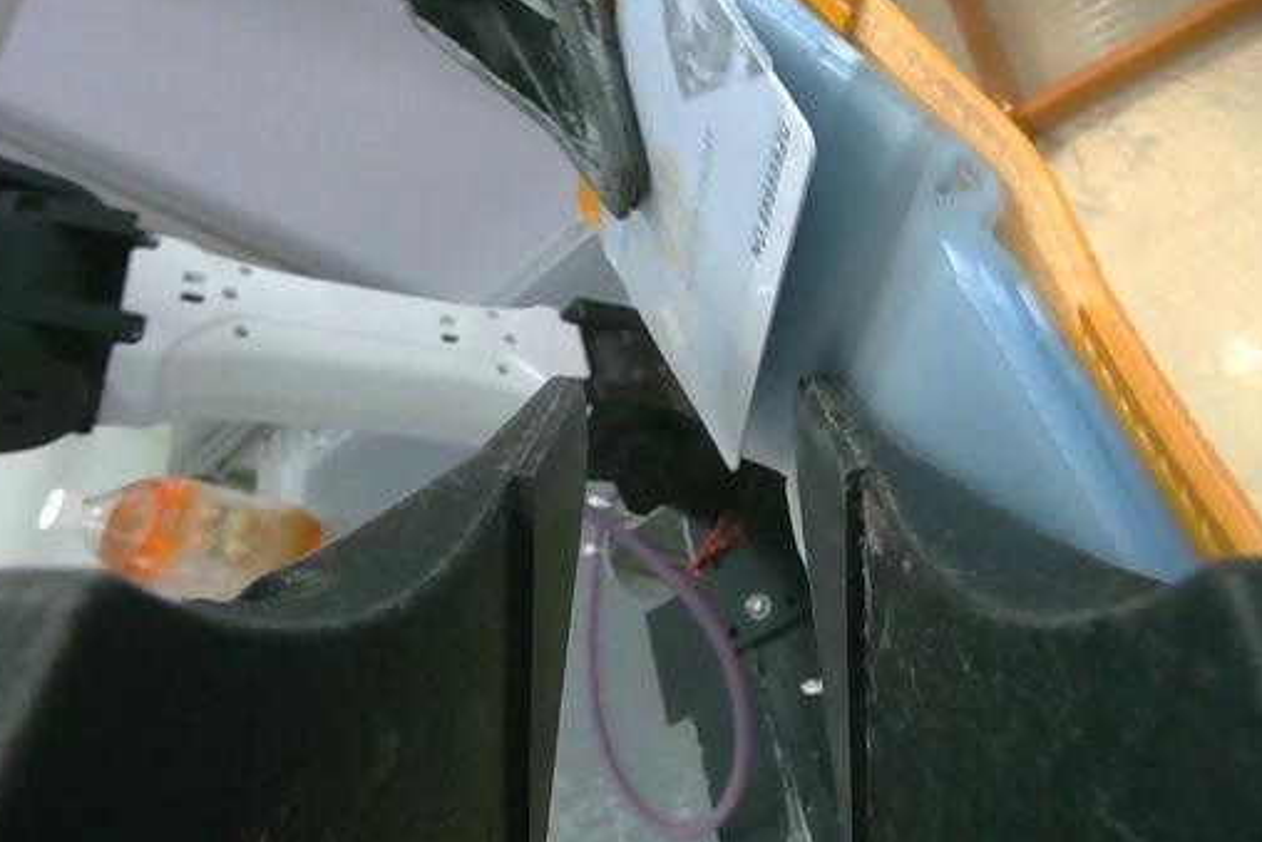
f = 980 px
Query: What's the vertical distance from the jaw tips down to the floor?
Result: around 33.6 centimeters
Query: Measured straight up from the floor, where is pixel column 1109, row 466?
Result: around 34.3 centimeters
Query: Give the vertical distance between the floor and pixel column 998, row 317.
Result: around 35.1 centimeters
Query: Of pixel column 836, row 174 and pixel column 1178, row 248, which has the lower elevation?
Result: pixel column 1178, row 248
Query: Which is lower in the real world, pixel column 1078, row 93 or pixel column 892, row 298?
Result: pixel column 1078, row 93
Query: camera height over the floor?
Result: around 44.0 centimeters
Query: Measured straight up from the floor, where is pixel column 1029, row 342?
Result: around 35.0 centimeters
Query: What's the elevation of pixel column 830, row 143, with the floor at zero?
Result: around 36.0 centimeters
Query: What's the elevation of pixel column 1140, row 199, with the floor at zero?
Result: around 0.0 centimeters
